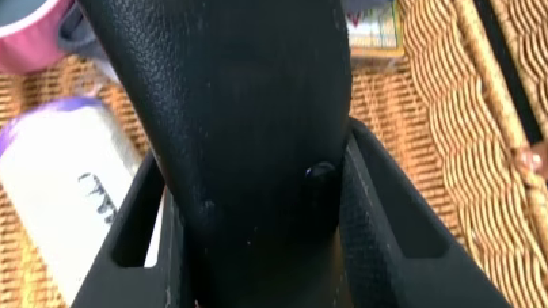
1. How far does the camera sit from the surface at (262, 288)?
~0.111m
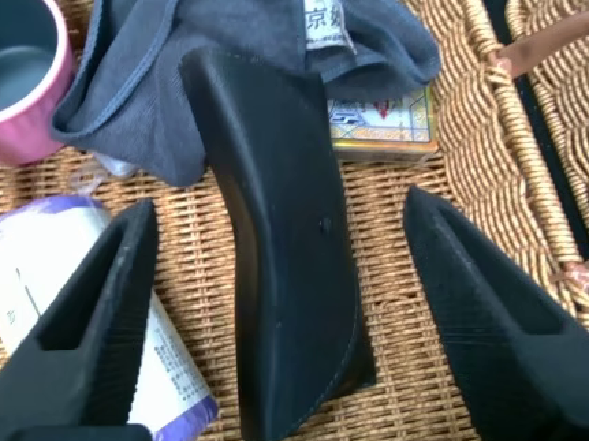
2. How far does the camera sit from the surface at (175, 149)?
~0.216m
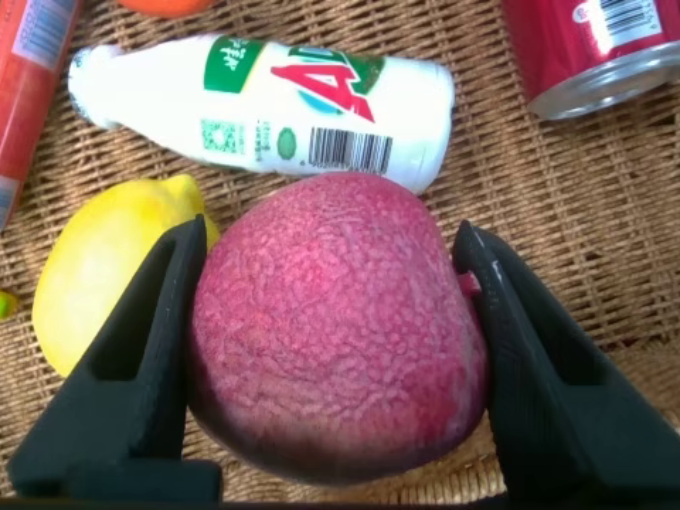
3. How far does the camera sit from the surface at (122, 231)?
~0.151m
